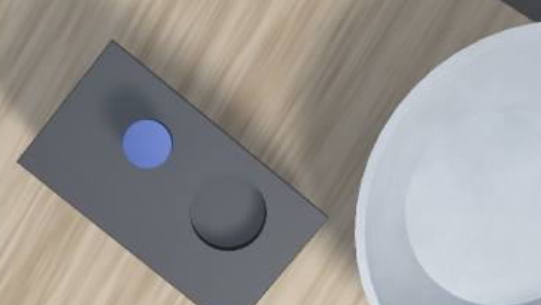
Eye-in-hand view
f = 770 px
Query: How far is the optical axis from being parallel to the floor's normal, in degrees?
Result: 6°
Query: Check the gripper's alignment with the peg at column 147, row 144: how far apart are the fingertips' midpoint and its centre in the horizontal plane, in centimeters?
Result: 2.1 cm
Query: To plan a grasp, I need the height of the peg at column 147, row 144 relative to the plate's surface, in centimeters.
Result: 1.4 cm
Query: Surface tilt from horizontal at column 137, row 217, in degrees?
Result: 0°
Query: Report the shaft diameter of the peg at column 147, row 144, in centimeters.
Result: 1.4 cm
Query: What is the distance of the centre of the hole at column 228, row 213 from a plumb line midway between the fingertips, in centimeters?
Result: 1.9 cm
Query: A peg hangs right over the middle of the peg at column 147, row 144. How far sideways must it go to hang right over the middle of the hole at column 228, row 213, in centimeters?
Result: 3.3 cm
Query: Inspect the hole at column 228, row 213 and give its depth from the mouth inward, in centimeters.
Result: 0.7 cm
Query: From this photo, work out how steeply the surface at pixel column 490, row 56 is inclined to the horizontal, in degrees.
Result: 68°
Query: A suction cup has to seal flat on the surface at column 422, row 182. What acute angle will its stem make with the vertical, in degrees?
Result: 0°
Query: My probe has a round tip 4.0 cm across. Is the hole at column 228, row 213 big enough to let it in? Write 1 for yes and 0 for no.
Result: 0
